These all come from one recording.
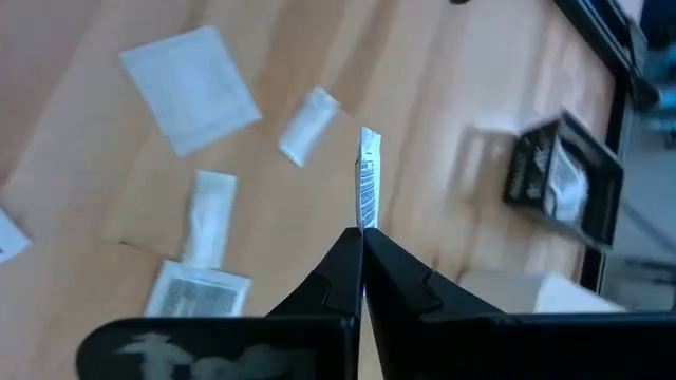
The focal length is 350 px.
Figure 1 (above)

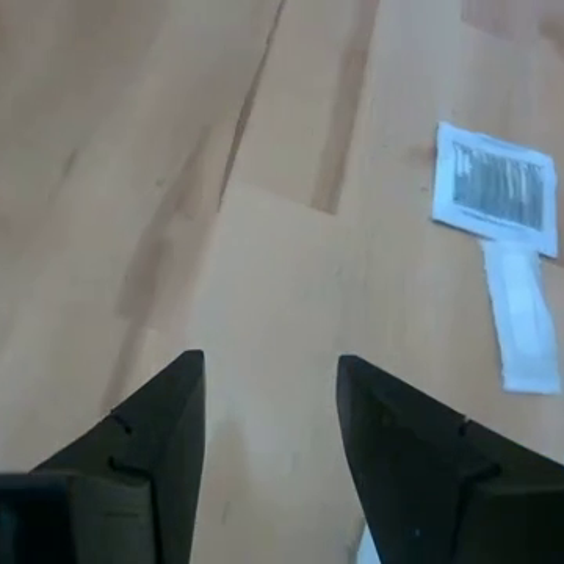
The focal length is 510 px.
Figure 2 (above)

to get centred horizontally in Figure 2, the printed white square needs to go left.
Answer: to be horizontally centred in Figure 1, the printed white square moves right.
